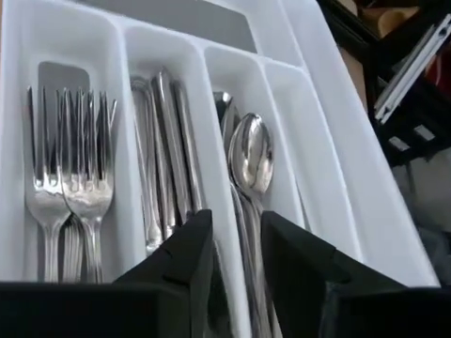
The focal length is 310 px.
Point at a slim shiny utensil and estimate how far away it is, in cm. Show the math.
Pixel: (89, 177)
Endpoints: (63, 185), (113, 185)
Apparent size = 113 - 63 = 50 px
True size ≈ 2.6 cm
Distance = focal length * true size / apparent size = 310 * 2.6 / 50 = 16.1 cm
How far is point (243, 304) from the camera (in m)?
0.180
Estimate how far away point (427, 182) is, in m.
1.974
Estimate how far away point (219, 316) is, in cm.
18.2
